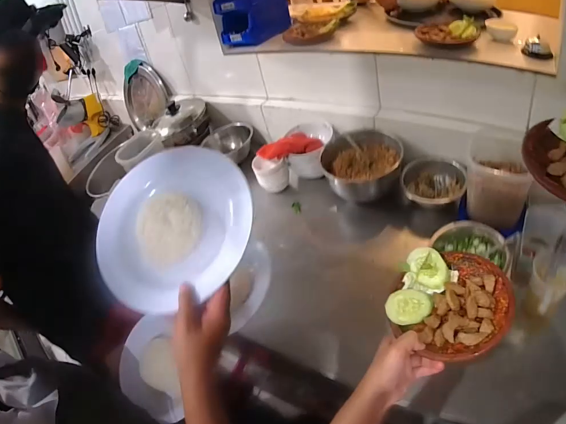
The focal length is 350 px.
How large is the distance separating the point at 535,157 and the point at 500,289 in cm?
18.0

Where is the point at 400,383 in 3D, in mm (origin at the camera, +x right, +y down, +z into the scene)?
(127, 205, 366)

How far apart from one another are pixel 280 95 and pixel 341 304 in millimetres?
701

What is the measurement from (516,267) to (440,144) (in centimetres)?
36.1

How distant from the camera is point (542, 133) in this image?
1.166 ft

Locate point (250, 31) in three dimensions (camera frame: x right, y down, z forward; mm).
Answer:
(-133, -561, 1023)

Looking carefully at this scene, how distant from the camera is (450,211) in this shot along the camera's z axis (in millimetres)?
832

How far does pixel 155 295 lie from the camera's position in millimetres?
419

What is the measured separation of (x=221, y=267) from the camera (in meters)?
0.405

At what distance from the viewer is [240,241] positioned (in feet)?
1.359

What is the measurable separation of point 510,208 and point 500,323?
0.416 meters

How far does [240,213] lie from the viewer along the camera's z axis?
0.437 m

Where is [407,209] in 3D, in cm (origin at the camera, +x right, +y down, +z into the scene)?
(32.8, -0.6, 89.3)

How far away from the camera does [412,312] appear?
1.356 feet

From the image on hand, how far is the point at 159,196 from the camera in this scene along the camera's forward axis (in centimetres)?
45.6

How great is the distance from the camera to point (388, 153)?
2.963ft
